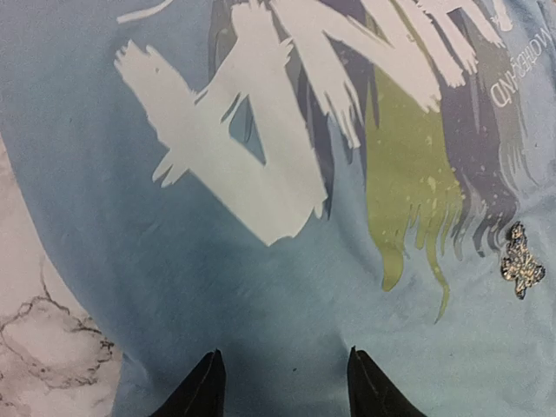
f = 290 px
<question>If I'm looking through this camera, how far away is the small glittery ornament @ (x=521, y=261)?</question>
<answer>about 12.1 cm</answer>
<question>If I'm looking through this camera, how far away is the surface at (x=300, y=35)?</question>
<answer>about 12.4 cm</answer>
<question>If I'm looking through this camera, how far away is the surface at (x=138, y=221)?</question>
<answer>about 10.1 cm</answer>
<question>If I'm looking through this camera, how far away is the surface at (x=487, y=86)?</question>
<answer>about 13.8 cm</answer>
<question>If I'm looking through this camera, how far away is the surface at (x=150, y=321)?</question>
<answer>about 9.6 cm</answer>
<question>If I'm looking through this camera, how far away is the surface at (x=89, y=91)?</question>
<answer>about 10.6 cm</answer>
<question>If I'm looking through this camera, how far away is the surface at (x=281, y=296)?</question>
<answer>about 10.4 cm</answer>
